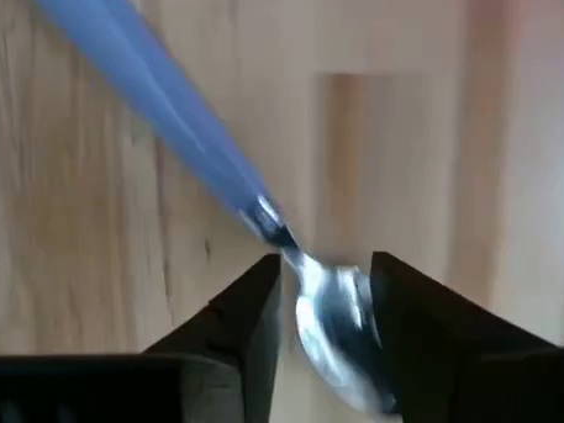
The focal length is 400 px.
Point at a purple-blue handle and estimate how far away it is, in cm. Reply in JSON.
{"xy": [88, 8], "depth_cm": 10.7}
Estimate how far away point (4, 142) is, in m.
0.115
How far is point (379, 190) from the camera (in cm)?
13.1
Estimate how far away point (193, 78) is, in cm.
11.7
